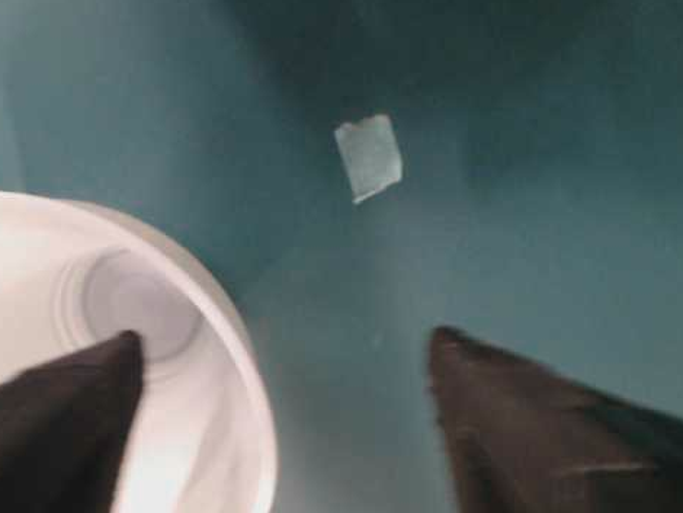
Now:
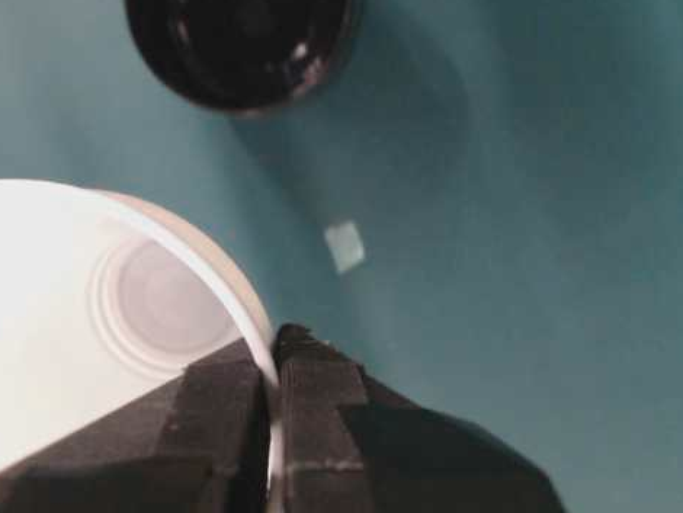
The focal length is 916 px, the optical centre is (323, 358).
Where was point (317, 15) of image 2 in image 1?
out of view
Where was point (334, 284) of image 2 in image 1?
[346, 219]
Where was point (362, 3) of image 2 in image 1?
out of view
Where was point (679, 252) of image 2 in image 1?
out of view
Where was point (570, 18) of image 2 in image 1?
out of view
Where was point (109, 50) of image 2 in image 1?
out of view
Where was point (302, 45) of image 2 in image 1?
out of view
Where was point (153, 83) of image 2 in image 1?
out of view
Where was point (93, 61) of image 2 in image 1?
out of view
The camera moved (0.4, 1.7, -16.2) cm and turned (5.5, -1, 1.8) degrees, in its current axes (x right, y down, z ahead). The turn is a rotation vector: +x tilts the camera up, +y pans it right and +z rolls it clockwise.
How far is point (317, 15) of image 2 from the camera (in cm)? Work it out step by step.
In image 1: out of view, so can't triangulate
Depth: about 34.3 cm
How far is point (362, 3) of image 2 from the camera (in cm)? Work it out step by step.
In image 1: out of view, so can't triangulate
Depth: about 33.9 cm
